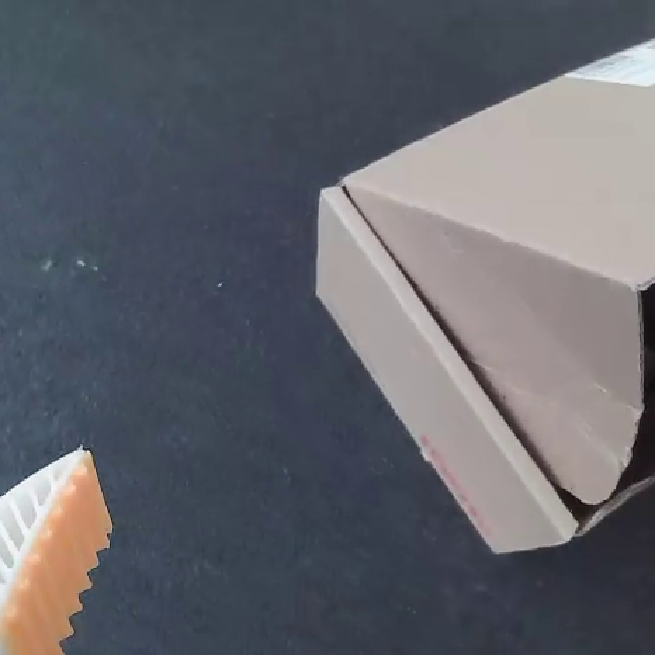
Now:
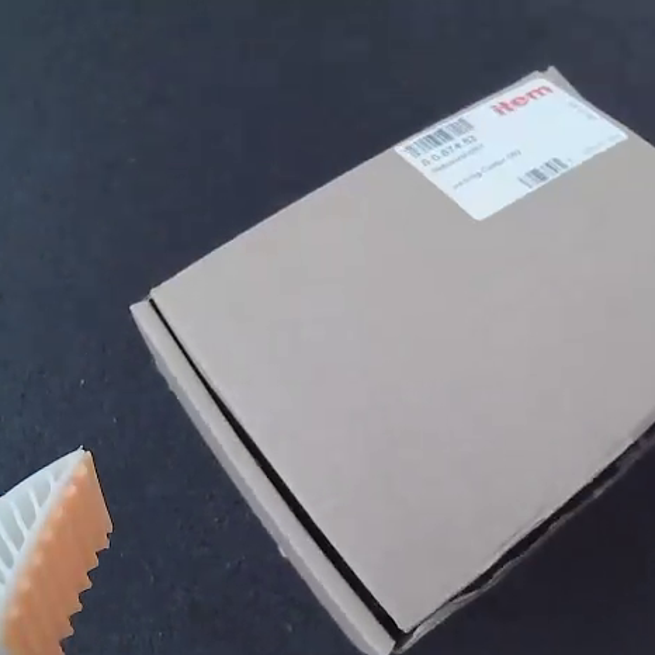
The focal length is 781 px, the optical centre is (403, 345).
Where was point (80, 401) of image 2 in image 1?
[218, 304]
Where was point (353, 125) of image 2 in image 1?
[488, 63]
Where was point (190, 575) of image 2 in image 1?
[329, 482]
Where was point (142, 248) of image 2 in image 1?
[284, 159]
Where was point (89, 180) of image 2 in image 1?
[226, 92]
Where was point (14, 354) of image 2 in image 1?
[145, 256]
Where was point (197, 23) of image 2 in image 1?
out of view
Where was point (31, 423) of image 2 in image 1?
[162, 326]
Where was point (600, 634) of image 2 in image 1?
out of view
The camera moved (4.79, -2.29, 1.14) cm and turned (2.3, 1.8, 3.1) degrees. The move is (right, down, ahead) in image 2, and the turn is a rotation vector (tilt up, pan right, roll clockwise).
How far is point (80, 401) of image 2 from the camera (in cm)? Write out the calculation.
Same point in image 1: (218, 304)
Lens distortion: too large to triangulate
Estimated depth ≈ 29.8 cm
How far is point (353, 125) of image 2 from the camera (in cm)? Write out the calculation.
Same point in image 1: (488, 63)
Lens distortion: too large to triangulate
Estimated depth ≈ 36.3 cm
